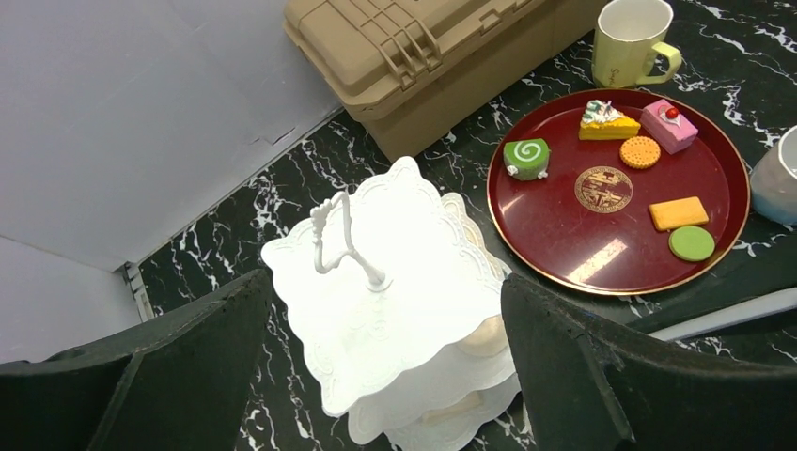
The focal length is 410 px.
Q1. If a cloth were dragged sideways across the view toward the right, which would be the final one it met, the white mug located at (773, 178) or the yellow cake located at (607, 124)?
A1. the white mug

Q2. To turn away from the yellow cake, should the wrist camera pan left or right?
A2. left

